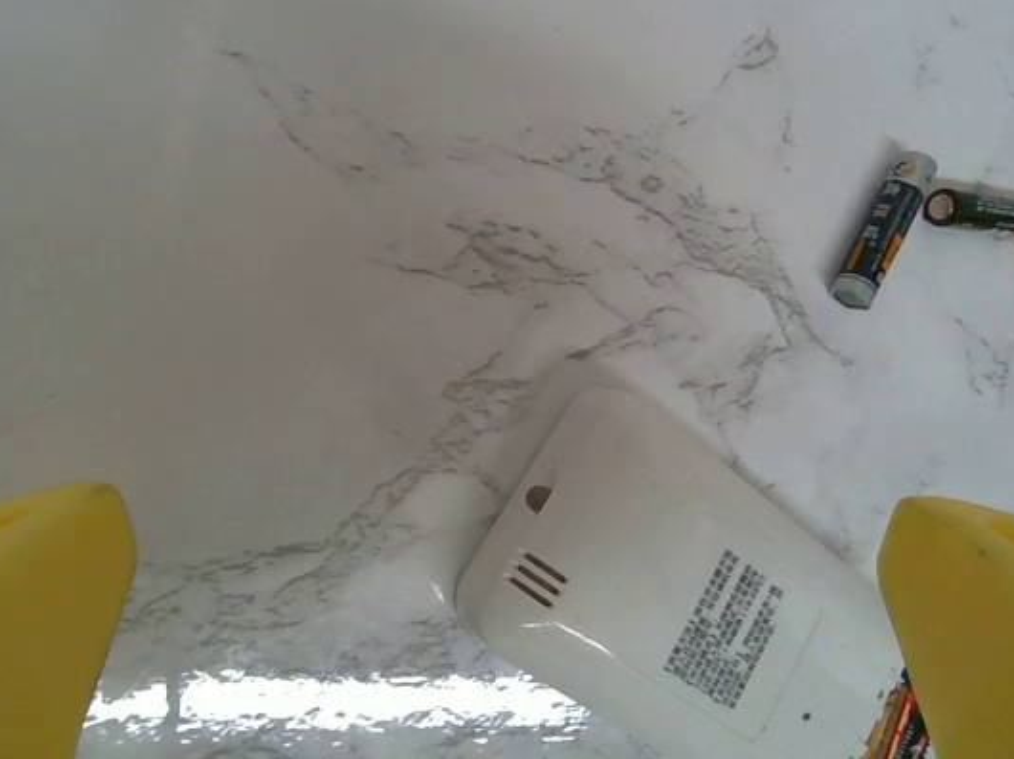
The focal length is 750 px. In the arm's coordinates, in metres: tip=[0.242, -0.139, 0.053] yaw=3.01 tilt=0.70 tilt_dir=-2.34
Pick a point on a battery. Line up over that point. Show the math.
Battery: at (894, 725)
Where the gripper would land: (397, 465)
Error right in the image ≈ 0.110 m
Error up in the image ≈ -0.064 m
Image right, in the arm's axes = (cos(yaw), sin(yaw)) = (cos(3.01), sin(3.01)) = (-0.991, 0.131)
Image up, in the arm's axes = (-sin(yaw), cos(yaw)) = (-0.131, -0.991)
Move = error right × image right + error up × image up = 0.110 × (-0.991, 0.131) + (-0.064) × (-0.131, -0.991) = (-0.101, 0.078) m
Goal = tip + move = (0.242, -0.139) + (-0.101, 0.078) = (0.141, -0.061) m
Distance to move = √((-0.101)² + 0.078²) = 0.128 m
Lined up already (within 0.02 m)? 0.128 ≥ 0.02, so no
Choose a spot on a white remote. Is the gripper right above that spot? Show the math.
White remote: at (685, 595)
Where the gripper would land: (397, 465)
Error right in the image ≈ 0.051 m
Error up in the image ≈ -0.026 m
Image right, in the arm's axes = (cos(yaw), sin(yaw)) = (cos(3.01), sin(3.01)) = (-0.991, 0.131)
Image up, in the arm's axes = (-sin(yaw), cos(yaw)) = (-0.131, -0.991)
Move = error right × image right + error up × image up = 0.051 × (-0.991, 0.131) + (-0.026) × (-0.131, -0.991) = (-0.047, 0.032) m
Goal = tip + move = (0.242, -0.139) + (-0.047, 0.032) = (0.195, -0.107) m
Distance to move = √((-0.047)² + 0.032²) = 0.057 m
Lined up (within 0.02 m)? 0.057 ≥ 0.02, so no
